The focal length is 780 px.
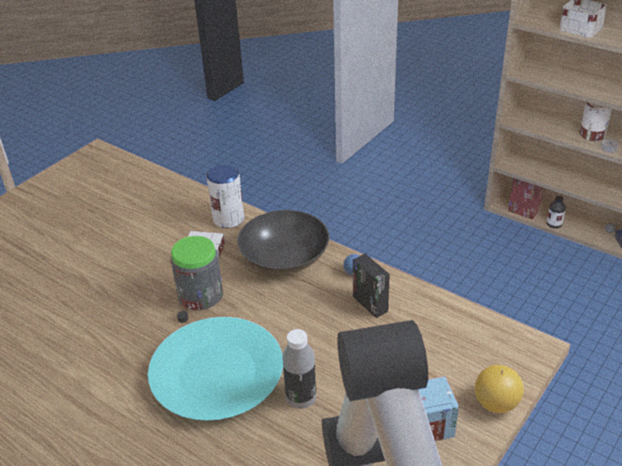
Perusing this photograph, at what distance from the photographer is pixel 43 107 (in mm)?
3876

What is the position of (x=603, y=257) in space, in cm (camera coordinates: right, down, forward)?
(107.4, 9.0, 286.3)

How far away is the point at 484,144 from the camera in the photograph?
3.480m

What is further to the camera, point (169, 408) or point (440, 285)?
point (440, 285)

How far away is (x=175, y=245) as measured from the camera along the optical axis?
4.636 ft

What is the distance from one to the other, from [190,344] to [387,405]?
27.40 inches

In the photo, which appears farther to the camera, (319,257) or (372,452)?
(319,257)

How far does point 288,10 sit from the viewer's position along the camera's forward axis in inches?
171.14

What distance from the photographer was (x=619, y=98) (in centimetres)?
257.7

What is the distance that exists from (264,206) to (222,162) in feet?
1.258

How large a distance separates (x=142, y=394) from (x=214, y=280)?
241 mm

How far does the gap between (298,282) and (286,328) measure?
0.125 m

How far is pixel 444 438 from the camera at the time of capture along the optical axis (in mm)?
1208

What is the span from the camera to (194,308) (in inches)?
56.74

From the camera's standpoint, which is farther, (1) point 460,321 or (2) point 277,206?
(2) point 277,206

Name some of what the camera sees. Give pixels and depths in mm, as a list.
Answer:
- plate [215, 368]: 1334 mm
- bowl [283, 241]: 1592 mm

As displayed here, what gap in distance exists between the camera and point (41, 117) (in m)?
3.799

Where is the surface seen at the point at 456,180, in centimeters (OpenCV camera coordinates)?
(60.8, -22.0, 327.1)
